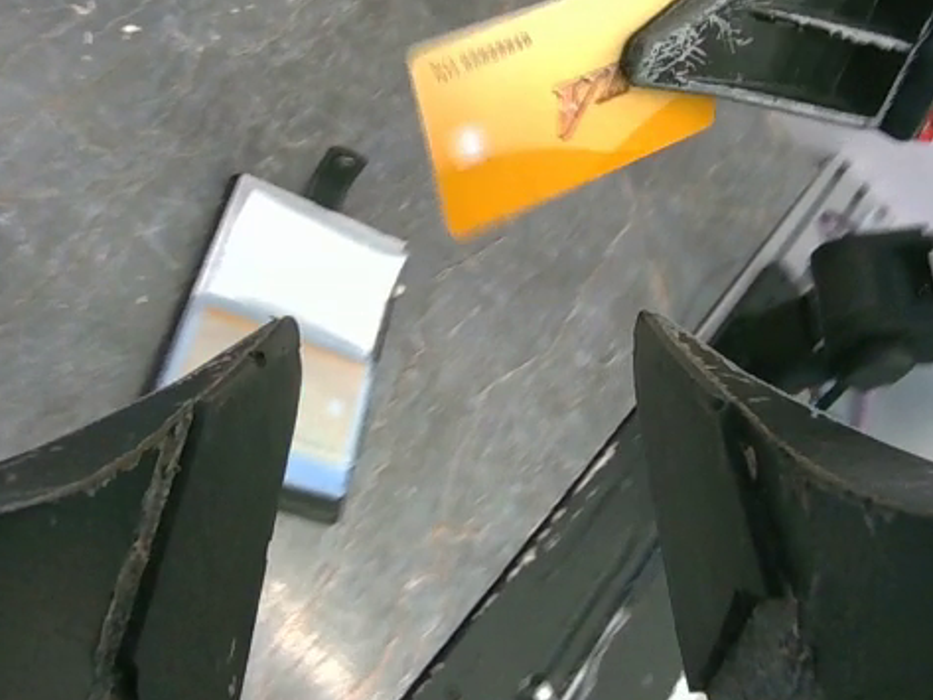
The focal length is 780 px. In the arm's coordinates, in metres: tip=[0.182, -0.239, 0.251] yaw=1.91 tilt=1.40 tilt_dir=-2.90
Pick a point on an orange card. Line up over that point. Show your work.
Orange card: at (531, 113)
Spot straight below the gripper: (190, 522)
Error right in the picture ≈ 0.019 m
Error up in the picture ≈ 0.062 m
Picture right, in the arm's axes = (cos(yaw), sin(yaw)) = (cos(1.91), sin(1.91)) = (-0.333, 0.943)
Picture up, in the arm's axes = (-sin(yaw), cos(yaw)) = (-0.943, -0.333)
Move = error right × picture right + error up × picture up = 0.019 × (-0.333, 0.943) + 0.062 × (-0.943, -0.333) = (-0.065, -0.003) m
New position = tip + move = (0.182, -0.239) + (-0.065, -0.003) = (0.117, -0.242) m
Length of the move = √((-0.065)² + (-0.003)²) = 0.065 m
Lined up before moving (within 0.02 m)? 0.065 ≥ 0.02, so no
